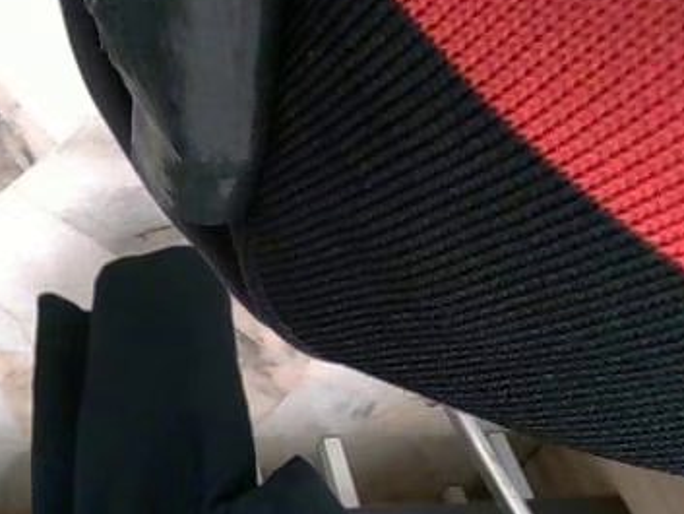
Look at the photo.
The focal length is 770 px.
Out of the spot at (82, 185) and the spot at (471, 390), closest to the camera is the spot at (471, 390).
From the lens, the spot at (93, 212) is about 104 centimetres away.
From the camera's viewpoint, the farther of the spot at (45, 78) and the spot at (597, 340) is the spot at (45, 78).
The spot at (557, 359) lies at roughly 7 centimetres from the camera.
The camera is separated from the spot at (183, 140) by 7 centimetres.
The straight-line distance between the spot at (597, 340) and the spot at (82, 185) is 101 centimetres.
